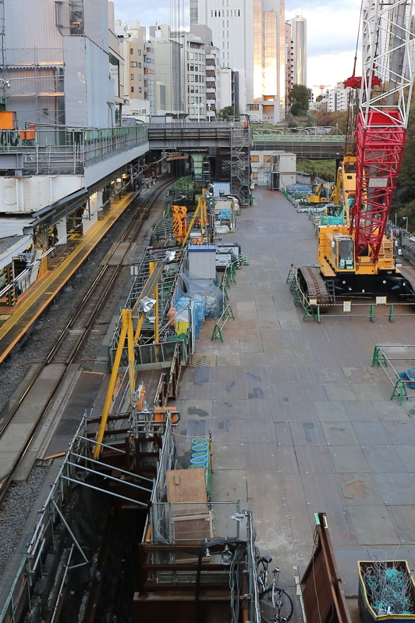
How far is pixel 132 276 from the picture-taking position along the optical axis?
27212 millimetres

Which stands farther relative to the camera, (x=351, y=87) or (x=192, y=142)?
(x=192, y=142)

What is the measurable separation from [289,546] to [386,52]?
56.2ft

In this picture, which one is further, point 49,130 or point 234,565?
point 49,130

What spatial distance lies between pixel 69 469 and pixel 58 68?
3343 cm

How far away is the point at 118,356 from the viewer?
13570 millimetres

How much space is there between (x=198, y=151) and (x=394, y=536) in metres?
43.3

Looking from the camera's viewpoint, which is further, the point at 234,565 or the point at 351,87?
the point at 351,87

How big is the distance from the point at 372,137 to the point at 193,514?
1635 cm

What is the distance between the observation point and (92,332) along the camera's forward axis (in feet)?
72.8

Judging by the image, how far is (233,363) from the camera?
55.6 feet

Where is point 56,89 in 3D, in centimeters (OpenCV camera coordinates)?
(-871, -1283, 4122)

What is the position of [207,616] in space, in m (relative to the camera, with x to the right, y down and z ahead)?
(0.00, 3.93, 9.84)

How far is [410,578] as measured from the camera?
26.6 ft

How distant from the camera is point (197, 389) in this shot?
1542 centimetres

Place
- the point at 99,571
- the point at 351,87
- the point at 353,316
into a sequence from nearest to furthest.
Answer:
the point at 99,571 → the point at 353,316 → the point at 351,87

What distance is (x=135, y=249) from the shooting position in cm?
3526

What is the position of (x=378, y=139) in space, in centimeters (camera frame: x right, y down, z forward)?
(558, -562, 2321)

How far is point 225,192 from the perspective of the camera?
45029 mm

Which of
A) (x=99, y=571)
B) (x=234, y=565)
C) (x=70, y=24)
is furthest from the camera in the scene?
(x=70, y=24)

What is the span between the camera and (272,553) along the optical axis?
9.96 m

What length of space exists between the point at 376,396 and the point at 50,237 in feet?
61.0

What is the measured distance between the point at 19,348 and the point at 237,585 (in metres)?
12.8
